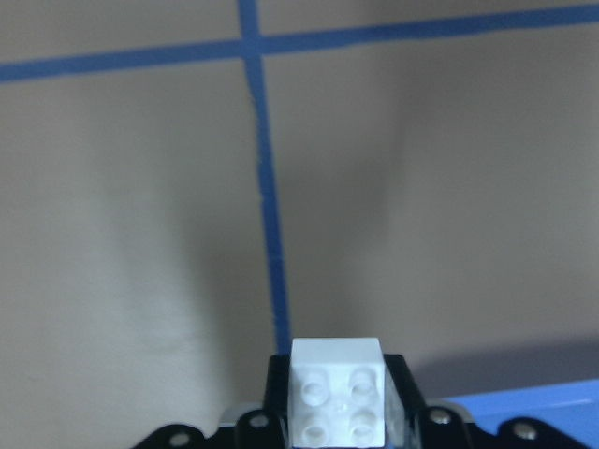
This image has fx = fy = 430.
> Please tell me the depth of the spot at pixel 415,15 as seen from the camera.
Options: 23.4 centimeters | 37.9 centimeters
23.4 centimeters
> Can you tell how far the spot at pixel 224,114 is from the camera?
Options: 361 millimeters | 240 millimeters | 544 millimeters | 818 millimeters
240 millimeters
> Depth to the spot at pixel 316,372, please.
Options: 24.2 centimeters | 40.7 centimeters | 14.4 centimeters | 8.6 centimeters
14.4 centimeters
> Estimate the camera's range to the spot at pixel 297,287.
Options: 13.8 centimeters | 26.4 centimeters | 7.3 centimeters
26.4 centimeters
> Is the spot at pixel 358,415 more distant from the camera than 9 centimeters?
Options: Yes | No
Yes
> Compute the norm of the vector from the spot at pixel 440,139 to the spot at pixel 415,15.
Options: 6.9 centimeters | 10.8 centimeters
6.9 centimeters
